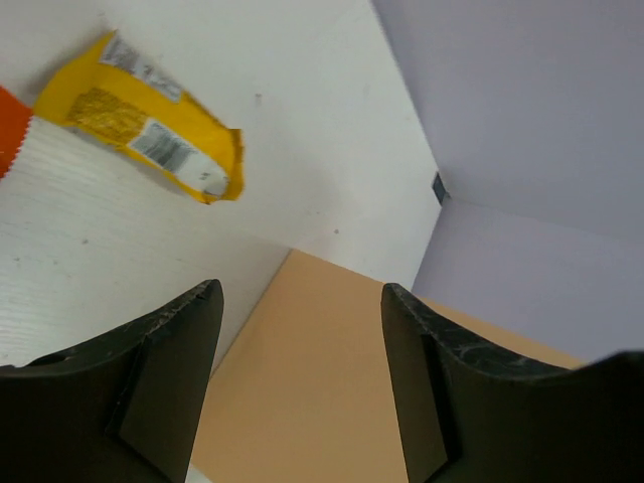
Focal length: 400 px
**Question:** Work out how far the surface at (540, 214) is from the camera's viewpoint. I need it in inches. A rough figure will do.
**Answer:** 30 inches

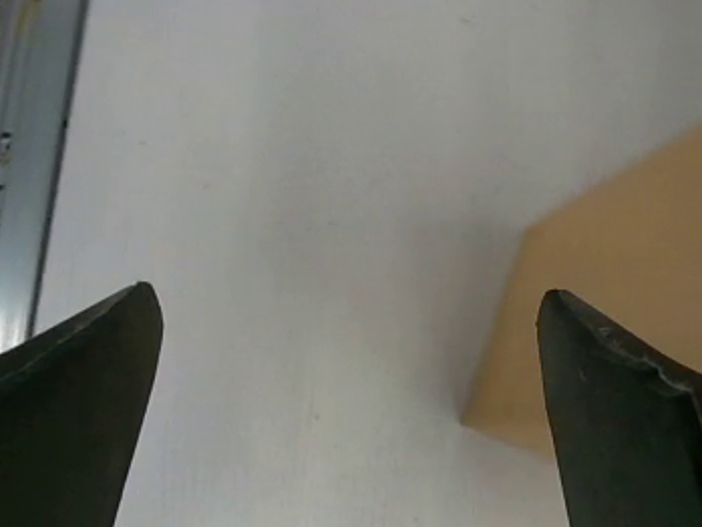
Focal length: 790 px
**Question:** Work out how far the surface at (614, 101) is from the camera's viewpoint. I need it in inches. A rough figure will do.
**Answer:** 18 inches

